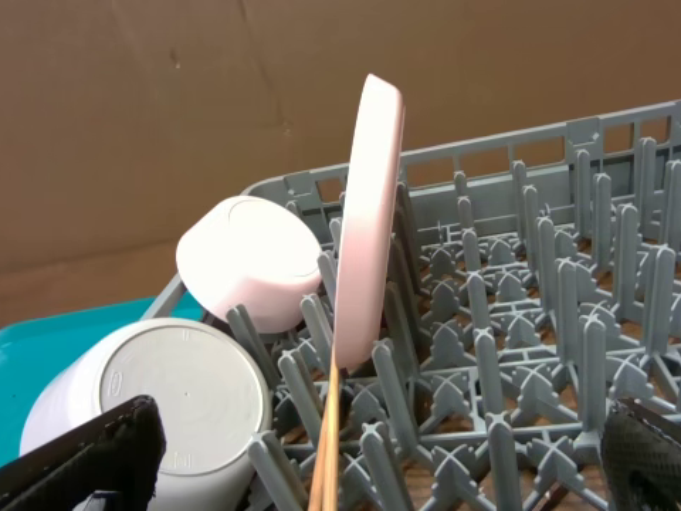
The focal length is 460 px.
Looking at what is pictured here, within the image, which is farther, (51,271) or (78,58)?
(51,271)

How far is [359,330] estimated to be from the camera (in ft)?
0.774

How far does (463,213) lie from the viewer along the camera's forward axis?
0.443 meters

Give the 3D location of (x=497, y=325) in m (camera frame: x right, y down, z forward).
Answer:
(0.117, 0.052, 0.333)

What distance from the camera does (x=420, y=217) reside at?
46.9 cm

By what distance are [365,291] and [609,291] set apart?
0.768 feet

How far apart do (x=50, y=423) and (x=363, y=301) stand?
0.151 meters

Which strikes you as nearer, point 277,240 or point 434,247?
point 277,240

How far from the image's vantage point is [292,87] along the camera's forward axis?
566 mm

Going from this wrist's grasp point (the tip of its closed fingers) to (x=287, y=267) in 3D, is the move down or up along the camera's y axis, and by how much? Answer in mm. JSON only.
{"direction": "up", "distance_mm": 26}

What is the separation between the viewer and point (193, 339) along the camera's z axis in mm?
259

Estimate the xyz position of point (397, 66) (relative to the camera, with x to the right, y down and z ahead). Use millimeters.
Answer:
(68, -222, 534)

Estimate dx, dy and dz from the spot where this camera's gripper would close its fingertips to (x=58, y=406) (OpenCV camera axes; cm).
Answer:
(-13.5, 3.4, 12.4)

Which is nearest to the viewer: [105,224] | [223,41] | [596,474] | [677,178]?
[596,474]

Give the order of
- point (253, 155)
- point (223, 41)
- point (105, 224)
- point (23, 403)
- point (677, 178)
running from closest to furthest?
point (677, 178) → point (23, 403) → point (223, 41) → point (253, 155) → point (105, 224)

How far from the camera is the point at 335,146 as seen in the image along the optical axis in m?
0.599

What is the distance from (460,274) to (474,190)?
9.5 cm

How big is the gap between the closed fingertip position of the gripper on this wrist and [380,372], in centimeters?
15.0

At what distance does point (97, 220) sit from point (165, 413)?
0.572 m

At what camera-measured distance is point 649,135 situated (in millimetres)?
400

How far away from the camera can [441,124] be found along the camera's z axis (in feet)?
1.841

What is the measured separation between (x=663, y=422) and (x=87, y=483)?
9.6 centimetres

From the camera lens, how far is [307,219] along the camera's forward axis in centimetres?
50.4

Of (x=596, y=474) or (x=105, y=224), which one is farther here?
(x=105, y=224)

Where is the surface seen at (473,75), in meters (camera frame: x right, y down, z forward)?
(0.156, -0.210, 0.526)

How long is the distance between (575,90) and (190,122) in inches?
18.75

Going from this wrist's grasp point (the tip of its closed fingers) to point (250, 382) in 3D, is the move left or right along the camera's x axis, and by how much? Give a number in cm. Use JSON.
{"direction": "left", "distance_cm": 5.7}
